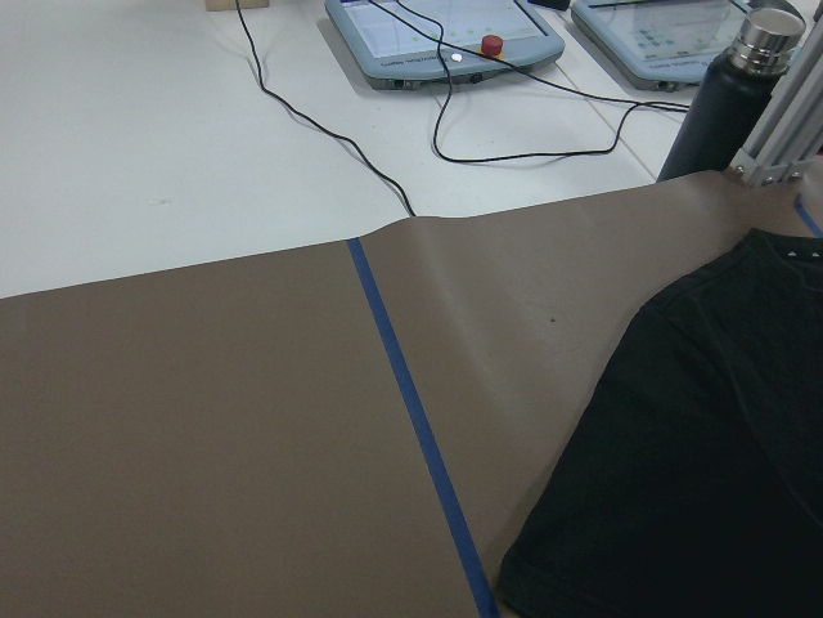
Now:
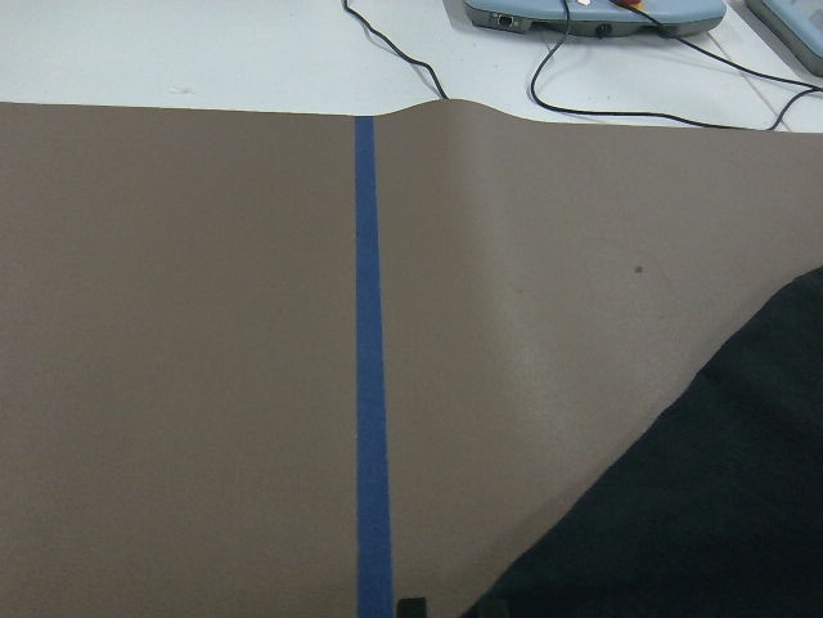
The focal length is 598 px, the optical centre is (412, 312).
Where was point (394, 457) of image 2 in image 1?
[453, 474]
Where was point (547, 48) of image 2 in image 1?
[437, 103]
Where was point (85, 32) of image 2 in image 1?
[50, 158]
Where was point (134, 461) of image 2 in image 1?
[317, 513]
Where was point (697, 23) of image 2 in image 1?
[545, 60]
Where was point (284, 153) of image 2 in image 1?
[312, 284]
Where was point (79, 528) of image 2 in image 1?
[305, 556]
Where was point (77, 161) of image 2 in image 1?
[177, 322]
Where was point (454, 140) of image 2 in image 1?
[418, 248]
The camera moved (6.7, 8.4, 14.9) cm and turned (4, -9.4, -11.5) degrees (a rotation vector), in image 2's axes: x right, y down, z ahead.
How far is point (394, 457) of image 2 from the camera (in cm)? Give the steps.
In image 1: (453, 474)
Lens distortion: small
Corrected for the turn = (453, 474) rotated by (-4, 9.4, 11.5) degrees = (516, 539)
Parallax in x = 516 − 394 = 122 px
Pixels from centre = 516 − 412 = 104 px
Depth = (focal length × move right − pixels from centre × move ahead) / parallax = (598 × 6.7 − 104 × 14.9) / 122 = (4006.6 − 1549.6) / 122 = 2457 / 122 = 20.1 cm
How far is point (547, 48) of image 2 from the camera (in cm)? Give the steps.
In image 1: (437, 103)
Lens distortion: small
Corrected for the turn = (437, 103) rotated by (-4, 9.4, 11.5) degrees = (572, 163)
Parallax in y = 163 − 48 = 115 px
Pixels from centre = 163 − 312 = -149 px
Depth = (focal length × move down − pixels from centre × move ahead) / parallax = (598 × 8.4 − (-149) × 14.9) / 115 = (5023.2 − (-2220.1)) / 115 = 7243.3 / 115 = 63.0 cm
